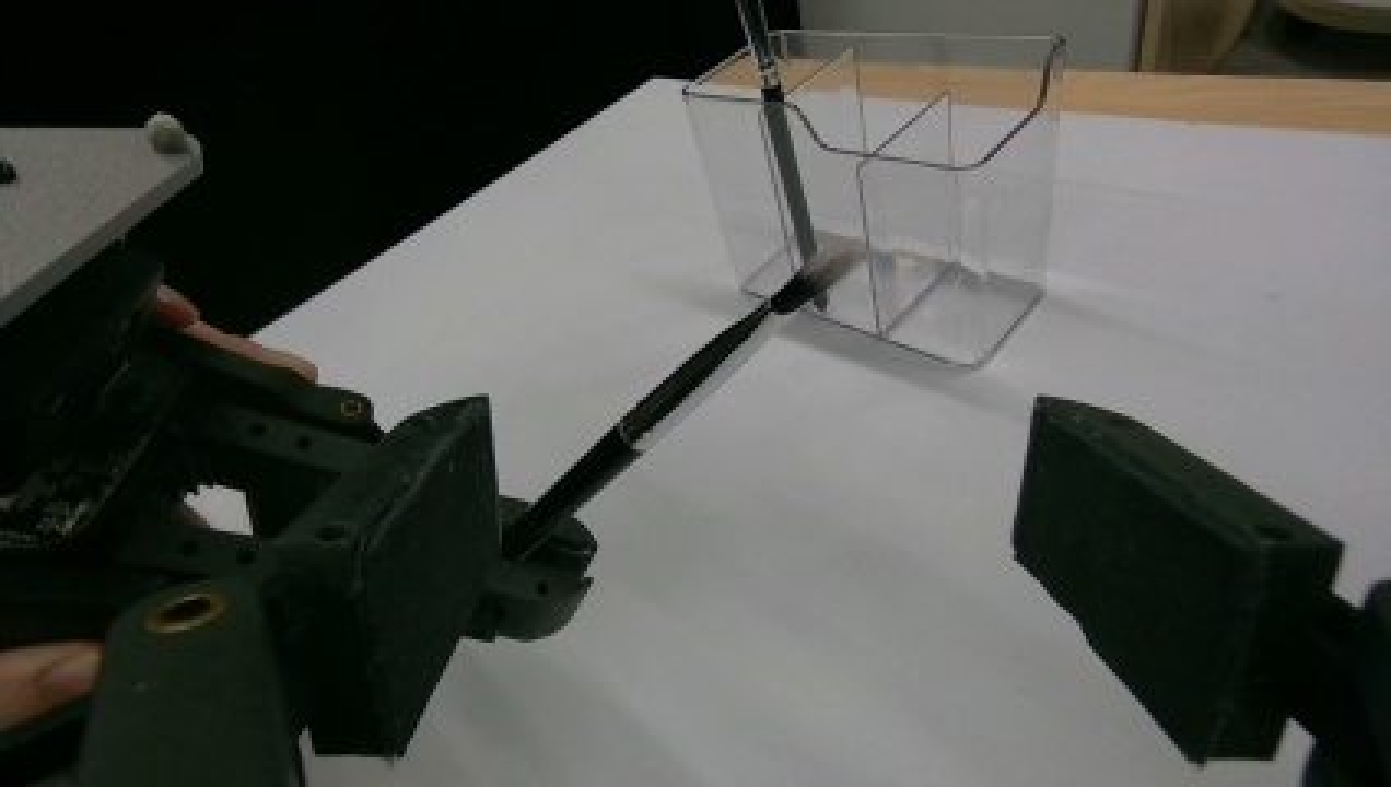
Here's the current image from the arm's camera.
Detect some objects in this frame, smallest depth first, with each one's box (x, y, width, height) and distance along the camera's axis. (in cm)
clear plastic organizer: [682, 30, 384, 337]; 27.1 cm
gray pen: [735, 0, 82, 262]; 28.8 cm

